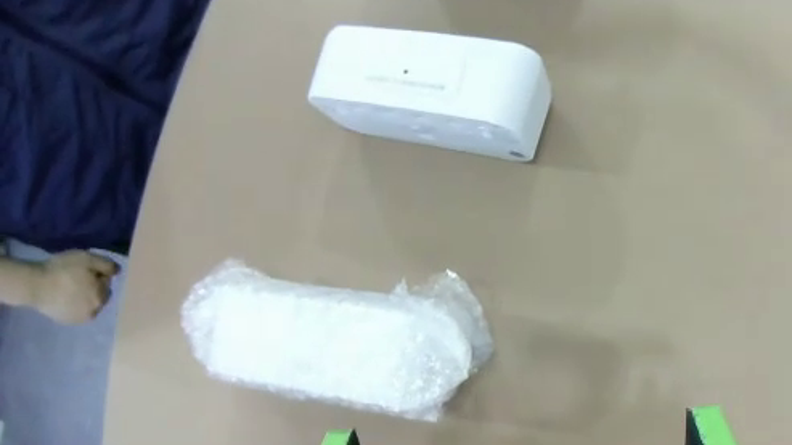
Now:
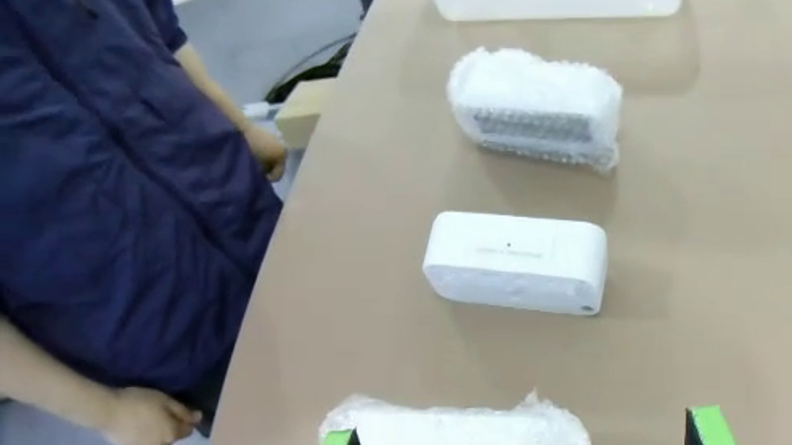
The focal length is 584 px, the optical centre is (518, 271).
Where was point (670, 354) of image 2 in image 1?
[622, 221]
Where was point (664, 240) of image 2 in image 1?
[636, 65]
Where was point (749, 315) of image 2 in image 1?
[736, 182]
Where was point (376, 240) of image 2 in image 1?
[288, 57]
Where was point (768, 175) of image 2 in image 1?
out of view
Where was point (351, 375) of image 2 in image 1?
[248, 223]
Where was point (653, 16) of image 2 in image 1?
out of view
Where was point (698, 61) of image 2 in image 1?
out of view
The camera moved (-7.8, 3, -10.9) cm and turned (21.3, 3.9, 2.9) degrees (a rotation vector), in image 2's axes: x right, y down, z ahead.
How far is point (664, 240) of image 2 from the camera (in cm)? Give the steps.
Same point in image 1: (636, 65)
Lens distortion: too large to triangulate
Depth by eye ≈ 49.0 cm
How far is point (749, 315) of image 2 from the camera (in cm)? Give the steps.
Same point in image 1: (736, 182)
Lens distortion: too large to triangulate
Depth by eye ≈ 44.6 cm
